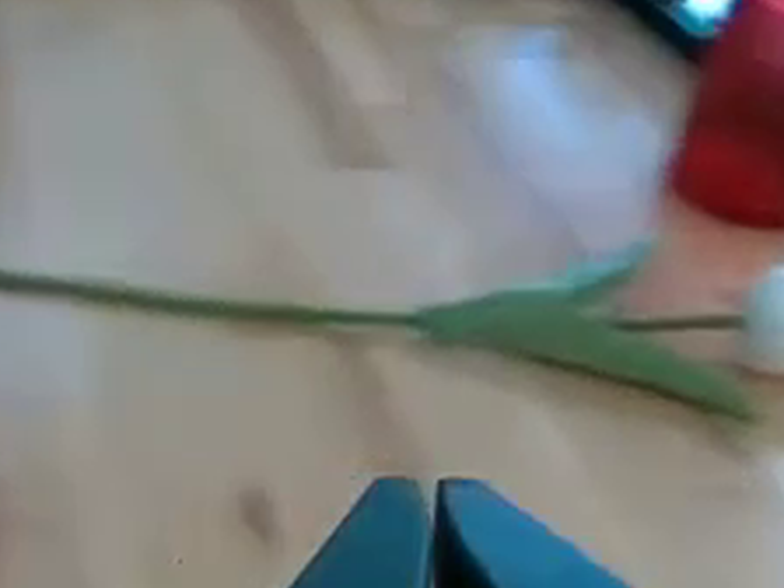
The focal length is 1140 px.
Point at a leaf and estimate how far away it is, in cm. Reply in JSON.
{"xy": [526, 323], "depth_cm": 34.3}
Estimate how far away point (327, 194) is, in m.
0.402
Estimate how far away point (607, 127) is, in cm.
48.0
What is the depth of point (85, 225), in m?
0.362
